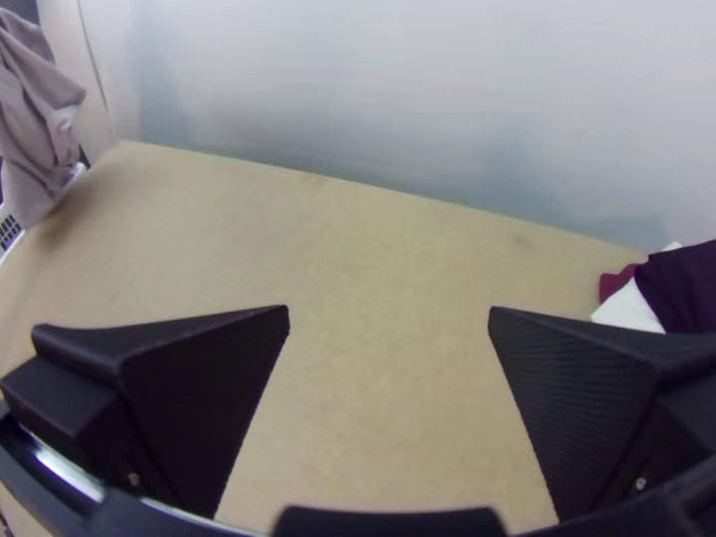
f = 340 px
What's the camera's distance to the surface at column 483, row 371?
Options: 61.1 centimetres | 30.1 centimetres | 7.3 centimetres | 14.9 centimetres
30.1 centimetres
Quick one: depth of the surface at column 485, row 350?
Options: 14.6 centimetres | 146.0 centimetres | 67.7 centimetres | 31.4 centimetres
31.4 centimetres
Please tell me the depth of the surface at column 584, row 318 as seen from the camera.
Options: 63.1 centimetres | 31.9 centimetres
31.9 centimetres
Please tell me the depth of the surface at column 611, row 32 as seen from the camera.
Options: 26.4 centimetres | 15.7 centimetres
26.4 centimetres
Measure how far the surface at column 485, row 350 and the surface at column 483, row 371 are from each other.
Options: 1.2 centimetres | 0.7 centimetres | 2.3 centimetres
2.3 centimetres
